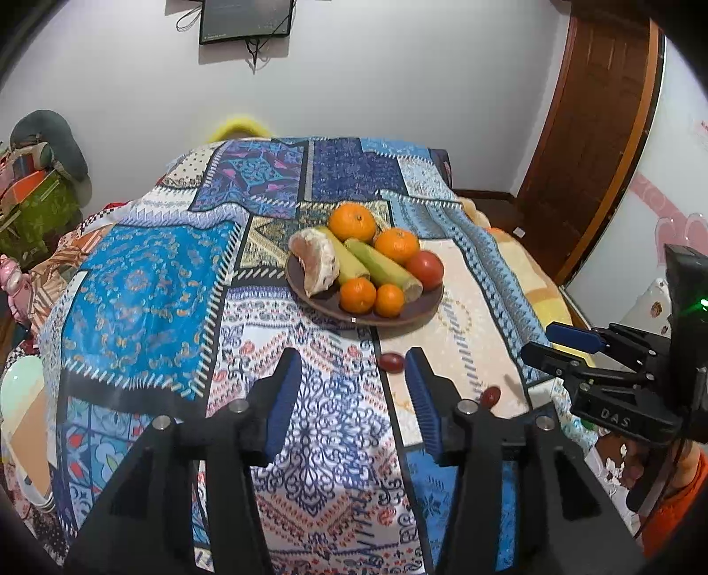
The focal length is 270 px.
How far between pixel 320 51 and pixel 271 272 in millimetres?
1210

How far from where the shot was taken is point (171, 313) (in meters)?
0.26

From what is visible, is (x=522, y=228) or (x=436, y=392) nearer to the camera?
(x=436, y=392)

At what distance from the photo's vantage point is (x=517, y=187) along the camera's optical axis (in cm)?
191.2

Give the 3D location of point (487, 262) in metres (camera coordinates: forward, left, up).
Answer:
(0.403, -0.215, 0.036)

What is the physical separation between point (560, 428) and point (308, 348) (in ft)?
0.77

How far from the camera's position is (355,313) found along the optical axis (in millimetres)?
272

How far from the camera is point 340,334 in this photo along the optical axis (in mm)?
284

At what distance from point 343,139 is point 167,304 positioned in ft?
1.84

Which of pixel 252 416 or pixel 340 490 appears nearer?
pixel 252 416

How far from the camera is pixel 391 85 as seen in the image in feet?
3.71

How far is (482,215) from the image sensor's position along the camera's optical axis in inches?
23.52

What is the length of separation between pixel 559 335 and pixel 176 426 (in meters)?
0.26

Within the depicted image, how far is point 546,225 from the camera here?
166.6cm

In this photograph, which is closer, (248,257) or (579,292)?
(248,257)

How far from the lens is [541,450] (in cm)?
5.2

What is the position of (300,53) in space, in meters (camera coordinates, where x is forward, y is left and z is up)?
(0.886, 0.247, 1.053)

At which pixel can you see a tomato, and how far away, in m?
(424, 270), 0.310 m
